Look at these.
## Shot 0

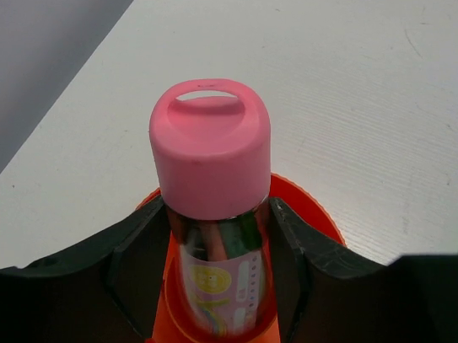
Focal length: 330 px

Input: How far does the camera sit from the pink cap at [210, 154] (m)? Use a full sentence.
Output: The pink cap at [210, 154] lies at roughly 0.106 m from the camera.
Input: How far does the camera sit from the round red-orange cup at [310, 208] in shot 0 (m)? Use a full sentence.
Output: The estimated depth of the round red-orange cup at [310, 208] in shot 0 from the camera is 0.206 m.
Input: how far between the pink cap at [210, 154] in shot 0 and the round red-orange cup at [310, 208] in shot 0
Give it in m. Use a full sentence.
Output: The distance of the pink cap at [210, 154] in shot 0 from the round red-orange cup at [310, 208] in shot 0 is about 0.118 m.
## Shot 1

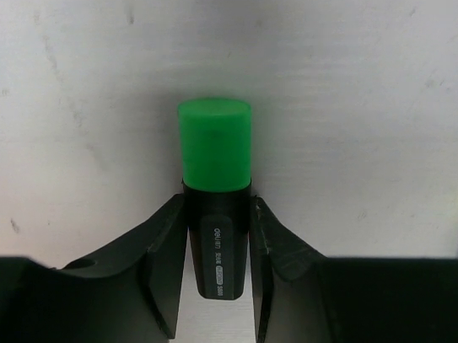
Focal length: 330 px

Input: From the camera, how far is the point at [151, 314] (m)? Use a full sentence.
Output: From where the picture was taken, the point at [151, 314] is about 0.092 m away.
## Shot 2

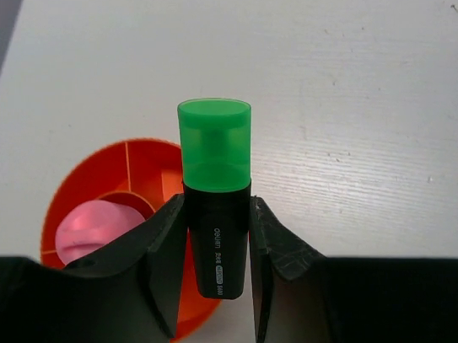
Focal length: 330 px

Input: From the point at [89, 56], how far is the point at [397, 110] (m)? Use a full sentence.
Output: Between the point at [89, 56] and the point at [397, 110], the distance is 0.343 m.
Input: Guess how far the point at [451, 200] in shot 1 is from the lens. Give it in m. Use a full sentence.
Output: By my estimate, the point at [451, 200] in shot 1 is 0.147 m from the camera.
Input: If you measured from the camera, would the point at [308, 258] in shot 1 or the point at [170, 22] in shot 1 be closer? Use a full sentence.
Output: Of the point at [308, 258] in shot 1 and the point at [170, 22] in shot 1, nearest the camera position is the point at [308, 258] in shot 1.
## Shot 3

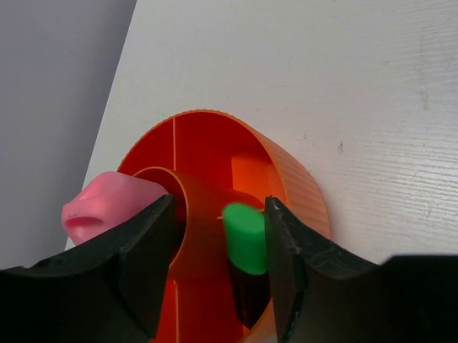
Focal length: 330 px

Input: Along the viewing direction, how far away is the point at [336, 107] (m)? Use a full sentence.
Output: Measured from the camera, the point at [336, 107] is 0.260 m away.
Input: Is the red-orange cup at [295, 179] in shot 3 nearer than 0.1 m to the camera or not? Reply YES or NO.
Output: NO
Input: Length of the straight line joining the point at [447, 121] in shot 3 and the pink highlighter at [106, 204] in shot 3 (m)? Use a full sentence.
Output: The pink highlighter at [106, 204] in shot 3 lies at a distance from the point at [447, 121] in shot 3 of about 0.215 m.
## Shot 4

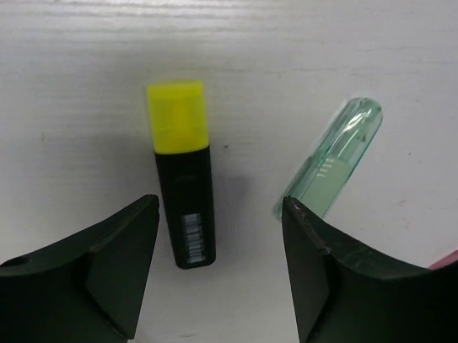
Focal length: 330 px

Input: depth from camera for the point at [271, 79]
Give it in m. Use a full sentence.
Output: From the lens, the point at [271, 79] is about 0.171 m away.
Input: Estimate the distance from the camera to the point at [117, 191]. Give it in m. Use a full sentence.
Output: The range from the camera to the point at [117, 191] is 0.176 m.
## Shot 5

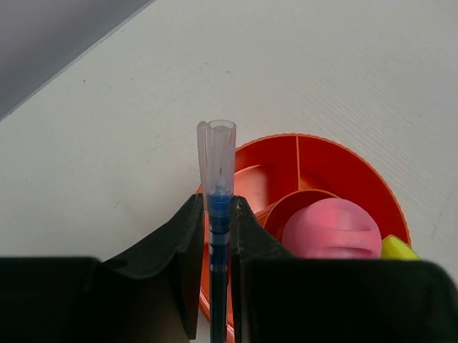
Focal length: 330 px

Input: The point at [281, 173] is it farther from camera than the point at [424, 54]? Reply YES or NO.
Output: NO
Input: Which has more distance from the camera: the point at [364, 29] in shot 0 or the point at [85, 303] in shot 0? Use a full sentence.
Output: As for the point at [85, 303] in shot 0 and the point at [364, 29] in shot 0, the farther away is the point at [364, 29] in shot 0.
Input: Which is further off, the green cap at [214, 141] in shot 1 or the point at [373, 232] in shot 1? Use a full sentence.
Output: Between the green cap at [214, 141] in shot 1 and the point at [373, 232] in shot 1, the one lying at greater depth is the point at [373, 232] in shot 1.
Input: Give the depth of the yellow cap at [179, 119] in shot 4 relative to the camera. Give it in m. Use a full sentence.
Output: The image puts the yellow cap at [179, 119] in shot 4 at a depth of 0.152 m.
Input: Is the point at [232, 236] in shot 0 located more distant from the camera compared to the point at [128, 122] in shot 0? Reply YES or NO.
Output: NO
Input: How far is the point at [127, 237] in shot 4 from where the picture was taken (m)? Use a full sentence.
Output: The depth of the point at [127, 237] in shot 4 is 0.108 m.
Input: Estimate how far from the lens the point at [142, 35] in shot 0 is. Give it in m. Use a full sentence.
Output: Looking through the camera, the point at [142, 35] in shot 0 is about 0.387 m away.
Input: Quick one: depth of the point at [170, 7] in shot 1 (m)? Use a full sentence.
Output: Seen from the camera, the point at [170, 7] in shot 1 lies at a depth of 0.108 m.
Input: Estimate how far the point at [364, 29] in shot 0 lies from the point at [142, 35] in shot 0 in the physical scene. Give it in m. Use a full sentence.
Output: The 3D distance between the point at [142, 35] in shot 0 and the point at [364, 29] in shot 0 comes to 0.255 m.
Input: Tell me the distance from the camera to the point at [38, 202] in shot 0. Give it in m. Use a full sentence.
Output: The camera sees the point at [38, 202] in shot 0 at a depth of 0.321 m.
